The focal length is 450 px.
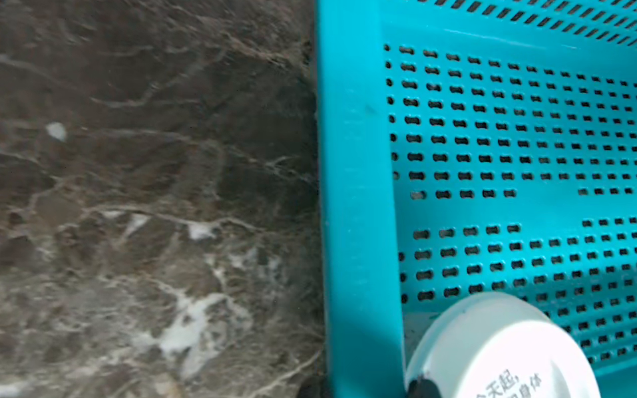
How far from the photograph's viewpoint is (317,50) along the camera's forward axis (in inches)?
3.96

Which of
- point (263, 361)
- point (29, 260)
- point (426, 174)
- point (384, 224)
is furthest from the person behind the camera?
point (426, 174)

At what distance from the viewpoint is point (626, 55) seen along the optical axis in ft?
0.921

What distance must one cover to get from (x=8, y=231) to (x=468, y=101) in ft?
0.687

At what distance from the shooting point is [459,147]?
23.4 cm

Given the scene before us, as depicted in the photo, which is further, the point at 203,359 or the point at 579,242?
the point at 579,242

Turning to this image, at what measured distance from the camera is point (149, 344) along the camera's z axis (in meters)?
0.179

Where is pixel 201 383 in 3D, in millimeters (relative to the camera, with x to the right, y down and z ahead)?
(-42, 63, 184)

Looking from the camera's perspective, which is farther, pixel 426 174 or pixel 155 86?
pixel 426 174

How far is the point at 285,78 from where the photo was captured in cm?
20.6

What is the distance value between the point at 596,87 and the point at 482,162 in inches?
4.60

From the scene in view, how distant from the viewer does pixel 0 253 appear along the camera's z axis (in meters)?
0.167

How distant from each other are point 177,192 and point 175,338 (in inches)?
2.01

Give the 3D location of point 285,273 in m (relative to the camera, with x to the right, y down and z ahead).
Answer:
(-0.013, 0.028, 0.198)

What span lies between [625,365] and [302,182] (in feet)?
0.713

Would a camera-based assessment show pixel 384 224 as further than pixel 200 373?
No

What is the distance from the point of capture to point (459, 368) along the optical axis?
0.438 ft

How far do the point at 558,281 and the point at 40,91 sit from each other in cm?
25.9

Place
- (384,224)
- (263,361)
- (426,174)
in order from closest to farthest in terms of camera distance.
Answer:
(384,224) < (263,361) < (426,174)

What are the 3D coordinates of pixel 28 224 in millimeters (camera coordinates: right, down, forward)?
(-98, 7, 170)

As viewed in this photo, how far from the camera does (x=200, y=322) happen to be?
7.30 inches

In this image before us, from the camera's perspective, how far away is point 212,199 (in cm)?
19.1

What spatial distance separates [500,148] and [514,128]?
17mm
